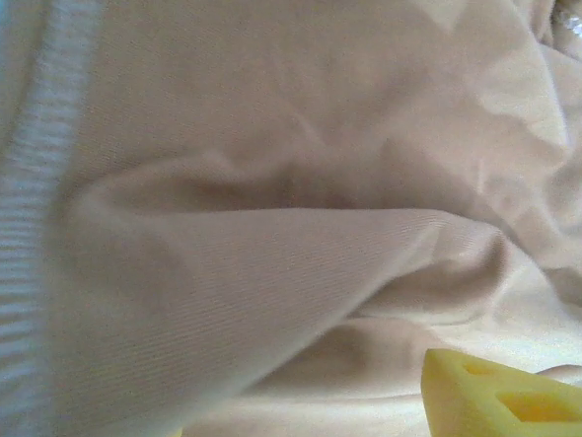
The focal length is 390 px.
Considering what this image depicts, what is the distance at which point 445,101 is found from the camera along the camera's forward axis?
12.3cm

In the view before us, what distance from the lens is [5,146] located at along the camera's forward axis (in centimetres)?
6.8

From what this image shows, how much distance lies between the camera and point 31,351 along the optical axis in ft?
0.227

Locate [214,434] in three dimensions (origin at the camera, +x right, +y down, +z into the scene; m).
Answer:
(-0.022, 0.062, 0.109)

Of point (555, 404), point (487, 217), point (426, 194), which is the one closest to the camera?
point (555, 404)

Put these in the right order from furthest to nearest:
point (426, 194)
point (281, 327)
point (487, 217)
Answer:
point (487, 217)
point (426, 194)
point (281, 327)

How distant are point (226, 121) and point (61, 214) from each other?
0.126 ft

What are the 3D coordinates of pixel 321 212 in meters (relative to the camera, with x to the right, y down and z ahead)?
(0.008, -0.002, 0.106)

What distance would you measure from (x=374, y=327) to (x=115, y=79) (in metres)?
0.099

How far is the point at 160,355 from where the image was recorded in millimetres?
76

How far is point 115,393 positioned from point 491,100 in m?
0.141

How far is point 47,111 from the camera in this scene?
7.0 centimetres

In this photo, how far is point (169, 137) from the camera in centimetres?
8.1

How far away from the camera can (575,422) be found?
0.189ft

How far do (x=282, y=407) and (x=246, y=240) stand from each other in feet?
0.189

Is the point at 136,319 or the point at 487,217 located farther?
the point at 487,217

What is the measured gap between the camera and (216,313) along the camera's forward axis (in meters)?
0.083

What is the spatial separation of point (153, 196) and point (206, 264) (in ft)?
0.061

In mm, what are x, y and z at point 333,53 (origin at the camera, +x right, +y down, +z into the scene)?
(11, -41, 96)

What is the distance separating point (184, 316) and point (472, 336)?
11.3 centimetres

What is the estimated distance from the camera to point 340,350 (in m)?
0.118

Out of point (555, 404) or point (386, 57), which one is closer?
point (555, 404)

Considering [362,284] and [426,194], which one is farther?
[426,194]
